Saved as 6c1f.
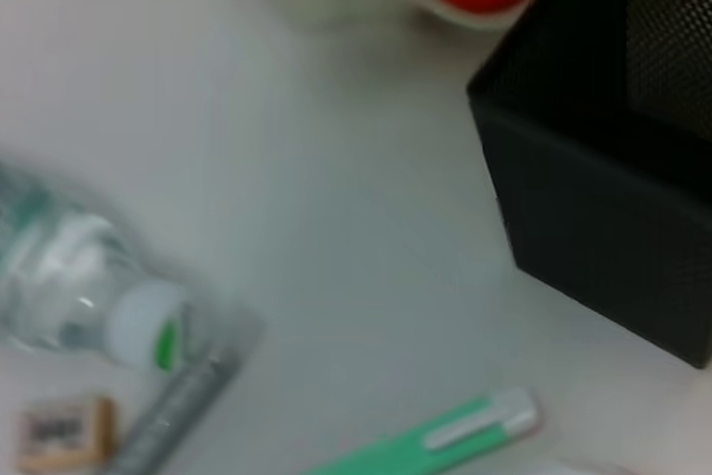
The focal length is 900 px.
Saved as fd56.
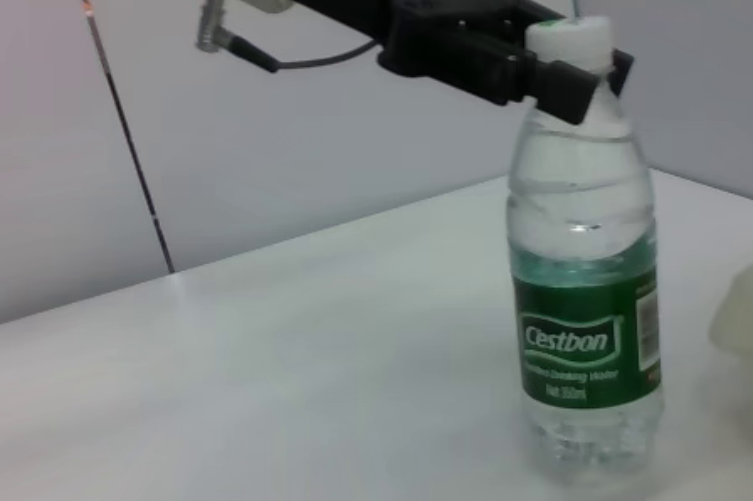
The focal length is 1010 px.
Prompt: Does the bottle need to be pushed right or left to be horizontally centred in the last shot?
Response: left

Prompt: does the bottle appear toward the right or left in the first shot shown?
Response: left

